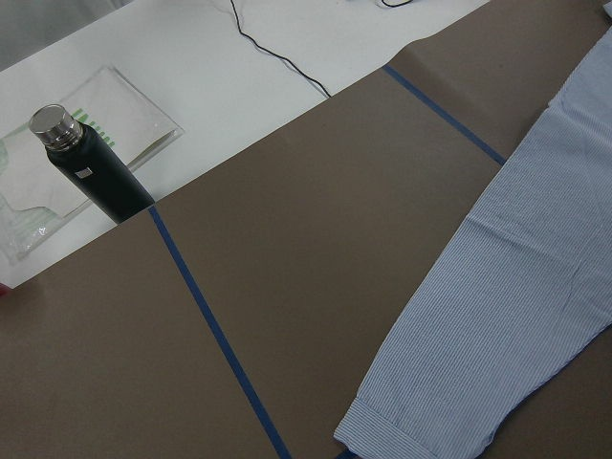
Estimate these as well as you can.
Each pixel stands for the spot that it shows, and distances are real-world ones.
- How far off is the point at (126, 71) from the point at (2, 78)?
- Around 31.8 cm
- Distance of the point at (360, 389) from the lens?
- Around 45.1 cm
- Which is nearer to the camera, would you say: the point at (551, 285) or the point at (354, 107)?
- The point at (551, 285)
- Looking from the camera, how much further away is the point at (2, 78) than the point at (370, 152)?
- Around 41.2 cm
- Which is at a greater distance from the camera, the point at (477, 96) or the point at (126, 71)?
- The point at (126, 71)
